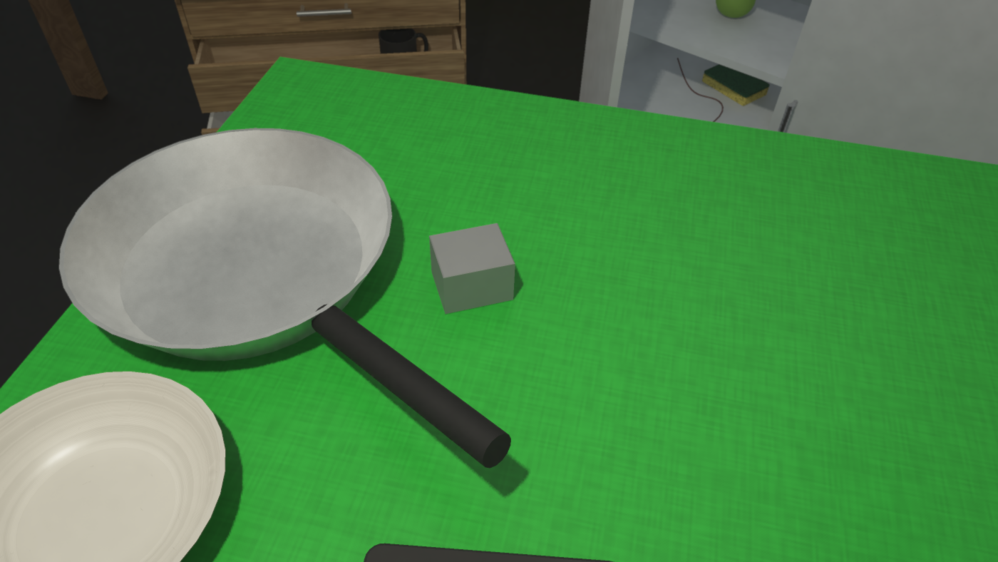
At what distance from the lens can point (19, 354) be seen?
4.803 ft

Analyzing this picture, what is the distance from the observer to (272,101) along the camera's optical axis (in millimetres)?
745

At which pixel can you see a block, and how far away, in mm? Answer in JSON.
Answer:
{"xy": [472, 267], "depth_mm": 535}

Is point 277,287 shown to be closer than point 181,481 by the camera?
No

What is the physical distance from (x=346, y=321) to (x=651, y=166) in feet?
1.113

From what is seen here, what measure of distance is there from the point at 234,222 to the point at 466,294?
0.710ft

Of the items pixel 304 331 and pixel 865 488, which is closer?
pixel 865 488

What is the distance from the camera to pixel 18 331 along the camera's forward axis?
1.503m

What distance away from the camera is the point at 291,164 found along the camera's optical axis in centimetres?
64.3

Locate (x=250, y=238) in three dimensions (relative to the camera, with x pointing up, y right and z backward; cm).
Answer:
(3.5, -20.3, -60.5)

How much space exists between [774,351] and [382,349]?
285 mm

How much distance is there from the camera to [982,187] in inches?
26.59

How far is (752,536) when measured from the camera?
1.460 ft

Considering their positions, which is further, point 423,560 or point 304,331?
point 304,331

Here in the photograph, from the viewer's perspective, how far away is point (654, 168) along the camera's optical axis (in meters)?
0.684

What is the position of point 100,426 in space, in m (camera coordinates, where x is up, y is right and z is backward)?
(-0.093, -0.255, -0.474)

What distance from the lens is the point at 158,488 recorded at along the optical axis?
0.454 metres

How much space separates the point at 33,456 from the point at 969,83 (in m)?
1.187
